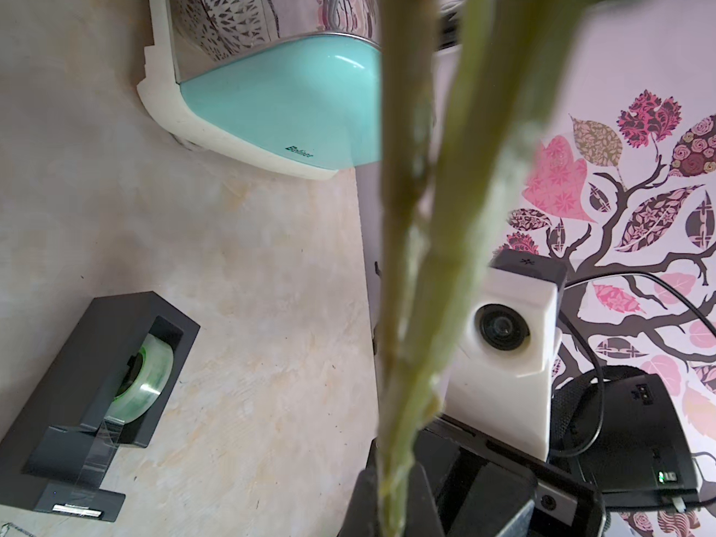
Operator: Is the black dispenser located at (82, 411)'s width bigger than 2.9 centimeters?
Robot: Yes
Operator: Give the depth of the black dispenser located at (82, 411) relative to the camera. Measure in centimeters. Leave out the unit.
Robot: 19
